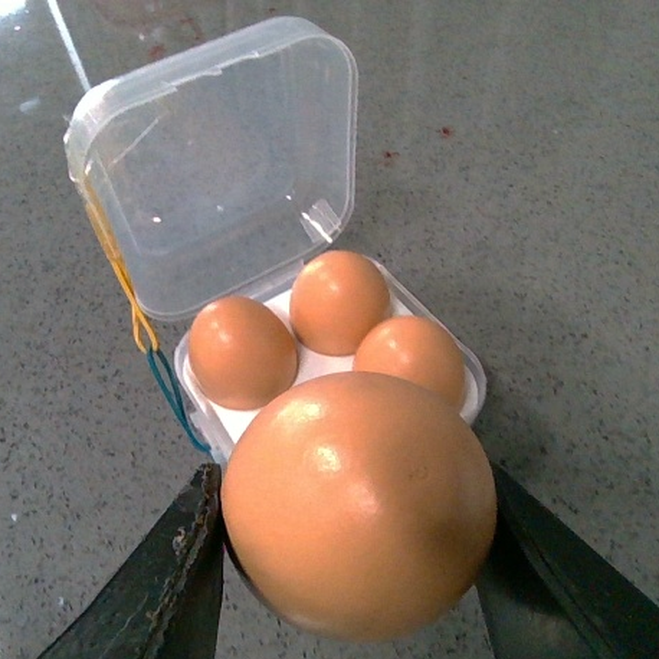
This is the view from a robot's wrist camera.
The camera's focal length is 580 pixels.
How wide does the egg at pixel [361, 502] measure?
(1) 8.5 inches
(2) 4.8 inches
(3) 2.7 inches
(4) 1.5 inches
(4) 1.5 inches

